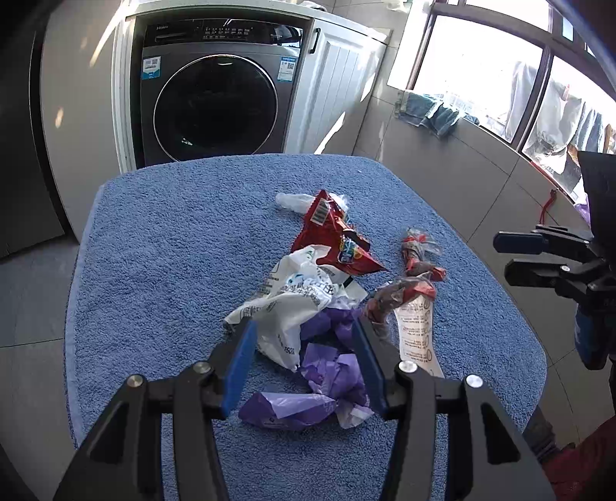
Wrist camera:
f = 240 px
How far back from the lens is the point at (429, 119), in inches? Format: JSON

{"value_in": 27.4}

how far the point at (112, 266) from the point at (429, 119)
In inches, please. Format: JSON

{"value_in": 39.6}

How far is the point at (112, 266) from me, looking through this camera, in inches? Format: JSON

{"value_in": 7.4}

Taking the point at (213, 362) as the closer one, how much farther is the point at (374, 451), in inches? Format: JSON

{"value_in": 2.0}

